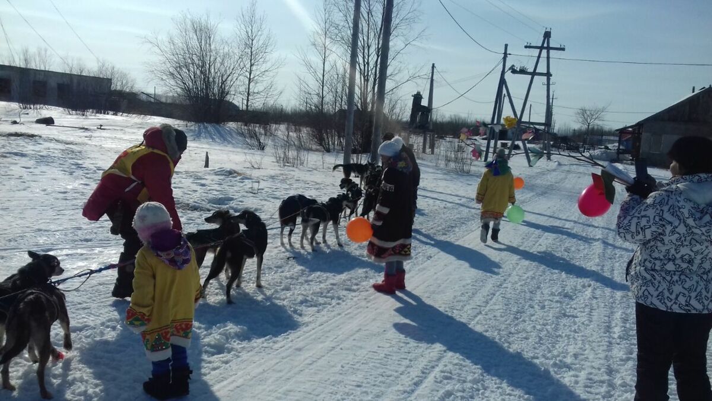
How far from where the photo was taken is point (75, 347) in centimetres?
432

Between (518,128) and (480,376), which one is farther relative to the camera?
(518,128)

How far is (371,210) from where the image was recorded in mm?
10656

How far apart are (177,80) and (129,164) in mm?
34045

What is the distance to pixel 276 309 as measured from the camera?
18.5 ft

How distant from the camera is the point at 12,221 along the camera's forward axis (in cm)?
793

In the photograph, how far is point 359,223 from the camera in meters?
6.34

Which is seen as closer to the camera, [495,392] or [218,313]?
[495,392]

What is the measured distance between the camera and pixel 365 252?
8.42 m

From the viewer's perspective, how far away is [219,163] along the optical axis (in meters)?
18.0

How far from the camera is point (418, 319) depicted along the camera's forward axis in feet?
18.6

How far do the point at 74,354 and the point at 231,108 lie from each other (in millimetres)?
34865

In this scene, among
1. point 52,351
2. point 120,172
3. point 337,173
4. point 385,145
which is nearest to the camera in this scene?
point 52,351

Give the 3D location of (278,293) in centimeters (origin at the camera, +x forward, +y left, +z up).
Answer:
(616, 91, -109)

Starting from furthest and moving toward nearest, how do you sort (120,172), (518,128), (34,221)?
(518,128) → (34,221) → (120,172)

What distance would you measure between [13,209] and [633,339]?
30.1ft

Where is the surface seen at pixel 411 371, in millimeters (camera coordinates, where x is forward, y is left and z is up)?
(4434, -470, -1448)

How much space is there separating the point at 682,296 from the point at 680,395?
2.50 feet

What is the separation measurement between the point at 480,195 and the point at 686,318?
638 cm

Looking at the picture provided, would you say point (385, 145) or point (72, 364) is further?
point (385, 145)

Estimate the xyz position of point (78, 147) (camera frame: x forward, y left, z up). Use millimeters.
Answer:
(16781, 8895, 1712)

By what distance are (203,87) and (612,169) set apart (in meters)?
35.5

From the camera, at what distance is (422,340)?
5.12m
